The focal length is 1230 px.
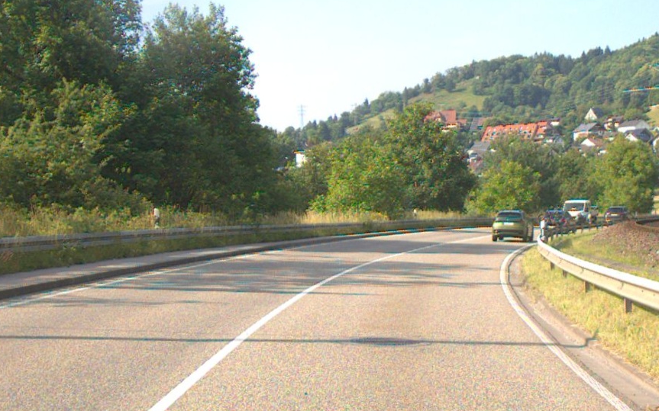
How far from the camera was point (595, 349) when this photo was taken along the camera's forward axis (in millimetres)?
14486

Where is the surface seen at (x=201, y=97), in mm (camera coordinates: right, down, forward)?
(-5115, -4108, 49529)

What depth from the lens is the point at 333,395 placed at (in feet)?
34.4

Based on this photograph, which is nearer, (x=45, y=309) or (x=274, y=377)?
(x=274, y=377)

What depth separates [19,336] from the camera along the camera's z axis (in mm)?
14477

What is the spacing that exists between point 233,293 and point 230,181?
28402mm

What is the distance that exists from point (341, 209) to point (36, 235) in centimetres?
4802

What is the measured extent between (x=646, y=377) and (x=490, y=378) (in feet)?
4.92

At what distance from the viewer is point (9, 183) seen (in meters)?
37.7

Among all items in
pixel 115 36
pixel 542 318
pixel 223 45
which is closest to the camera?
pixel 542 318

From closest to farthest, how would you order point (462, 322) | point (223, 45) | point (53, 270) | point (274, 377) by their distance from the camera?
point (274, 377) < point (462, 322) < point (53, 270) < point (223, 45)

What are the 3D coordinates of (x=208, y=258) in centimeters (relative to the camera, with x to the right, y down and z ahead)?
(-333, 138, 3411)

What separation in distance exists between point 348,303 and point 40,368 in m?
9.38

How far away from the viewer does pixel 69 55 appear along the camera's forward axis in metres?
43.0

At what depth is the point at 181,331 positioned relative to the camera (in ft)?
50.4

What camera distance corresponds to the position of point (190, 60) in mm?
49026

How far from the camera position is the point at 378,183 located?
74.7m

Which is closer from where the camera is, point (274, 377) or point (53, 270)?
point (274, 377)

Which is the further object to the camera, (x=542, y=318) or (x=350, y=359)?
(x=542, y=318)

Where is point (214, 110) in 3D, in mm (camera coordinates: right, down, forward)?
(-4593, -3603, 49518)

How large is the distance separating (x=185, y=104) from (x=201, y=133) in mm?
1152

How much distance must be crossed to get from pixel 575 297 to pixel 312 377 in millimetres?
8993

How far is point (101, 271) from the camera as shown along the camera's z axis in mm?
25054
